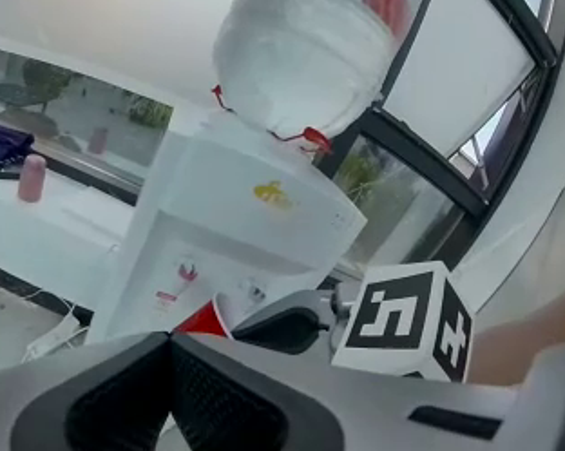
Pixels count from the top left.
**Question:** What's the depth of the cup seen at (196, 319) in this frame (meters)?
**Answer:** 0.282 m

**Question:** What's the depth of the surface at (379, 26) in this frame (meters)?
**Answer:** 0.307 m

**Question:** What's the depth of the surface at (66, 91) in this frame (meters)?
**Answer:** 0.706 m

**Question:** What's the depth of the surface at (312, 207) in this frame (meters)?
**Answer:** 0.352 m

**Question:** What's the depth of the surface at (75, 312) in this frame (meters)?
**Answer:** 0.718 m

